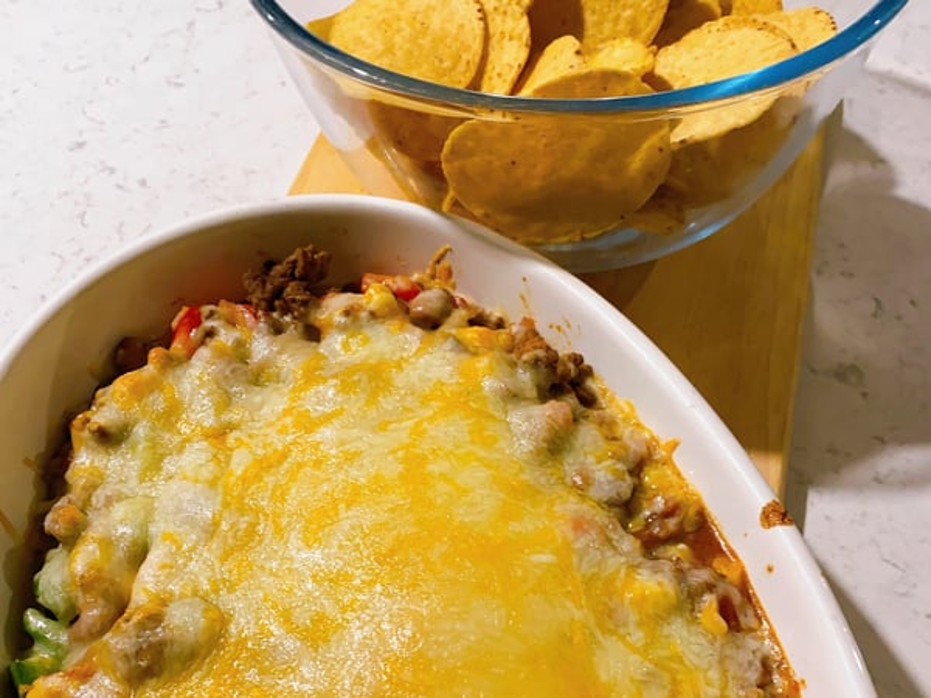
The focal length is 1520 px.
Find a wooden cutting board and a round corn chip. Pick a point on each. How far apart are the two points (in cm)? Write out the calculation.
Wooden cutting board: at (709, 304), depth ≈ 48.3 cm
Round corn chip: at (559, 165), depth ≈ 43.2 cm
Difference in the image plane ≈ 6.4 cm
Depth difference = 48.3 − 43.2 = 5.1 cm
Distance = √(difference in the image plane² + depth difference²) = √(6.4² + 5.1²) = 8.2 cm
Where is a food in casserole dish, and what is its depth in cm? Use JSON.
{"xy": [377, 515], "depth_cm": 38.3}
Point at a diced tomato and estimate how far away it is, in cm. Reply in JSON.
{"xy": [394, 284], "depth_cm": 45.7}
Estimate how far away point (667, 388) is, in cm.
41.3
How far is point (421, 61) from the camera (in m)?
0.464
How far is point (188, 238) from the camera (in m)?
0.446
